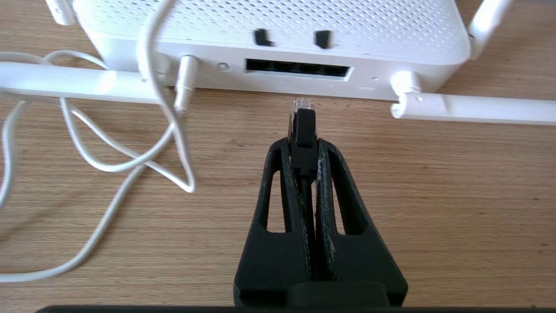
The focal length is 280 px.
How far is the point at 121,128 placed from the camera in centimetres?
15.7

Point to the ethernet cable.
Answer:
(302, 126)

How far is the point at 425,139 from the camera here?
17.5 cm

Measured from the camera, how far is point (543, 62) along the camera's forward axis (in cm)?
21.6

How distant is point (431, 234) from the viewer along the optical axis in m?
0.150

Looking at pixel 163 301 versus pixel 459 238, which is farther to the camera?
pixel 459 238

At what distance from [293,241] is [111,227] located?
0.332 ft

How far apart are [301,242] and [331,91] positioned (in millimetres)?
118

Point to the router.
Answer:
(278,26)

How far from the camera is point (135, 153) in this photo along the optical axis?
0.145m

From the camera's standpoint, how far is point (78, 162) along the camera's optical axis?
0.479 ft

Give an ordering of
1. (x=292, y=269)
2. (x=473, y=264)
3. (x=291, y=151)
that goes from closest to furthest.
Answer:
(x=292, y=269) → (x=291, y=151) → (x=473, y=264)

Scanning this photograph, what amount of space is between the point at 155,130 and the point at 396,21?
15.0 cm

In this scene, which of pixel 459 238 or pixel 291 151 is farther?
pixel 459 238

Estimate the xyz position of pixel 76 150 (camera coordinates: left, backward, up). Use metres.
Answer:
(0.108, -0.148, 0.005)

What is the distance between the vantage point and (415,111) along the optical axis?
0.151m

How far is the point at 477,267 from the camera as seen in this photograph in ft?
0.478

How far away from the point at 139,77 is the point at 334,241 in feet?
0.398

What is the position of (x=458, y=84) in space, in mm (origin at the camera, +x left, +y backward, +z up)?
(-128, -198, 53)
